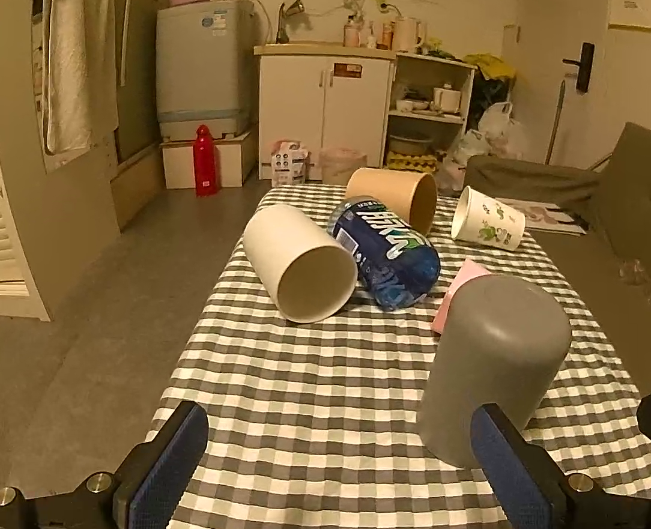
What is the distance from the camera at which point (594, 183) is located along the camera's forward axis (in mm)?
1110

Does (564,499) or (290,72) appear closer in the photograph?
(564,499)

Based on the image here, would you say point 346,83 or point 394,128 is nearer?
point 346,83

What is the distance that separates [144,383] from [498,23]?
274.2 cm

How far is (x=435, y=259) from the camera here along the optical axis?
301 mm

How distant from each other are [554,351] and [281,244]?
207mm

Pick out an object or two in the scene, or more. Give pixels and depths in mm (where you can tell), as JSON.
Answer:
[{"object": "white cup", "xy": [300, 271]}, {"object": "grey cup", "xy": [496, 364], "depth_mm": 151}, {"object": "checked cloth", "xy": [327, 376], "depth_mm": 253}]

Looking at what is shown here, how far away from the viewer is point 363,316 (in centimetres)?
31.2

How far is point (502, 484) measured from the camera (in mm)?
75

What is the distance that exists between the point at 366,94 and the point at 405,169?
0.509 meters

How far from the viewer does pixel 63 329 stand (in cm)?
96.6

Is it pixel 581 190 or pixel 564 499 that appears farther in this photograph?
pixel 581 190

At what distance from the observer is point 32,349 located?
34.46 inches

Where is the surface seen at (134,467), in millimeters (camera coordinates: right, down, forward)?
(-46, 46, 69)

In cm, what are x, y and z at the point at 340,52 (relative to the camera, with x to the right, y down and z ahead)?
(7.0, -115.2, 176.1)

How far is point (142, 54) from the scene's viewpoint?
5.041ft

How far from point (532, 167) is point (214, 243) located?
1268mm

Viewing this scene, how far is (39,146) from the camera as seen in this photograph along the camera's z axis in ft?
2.902
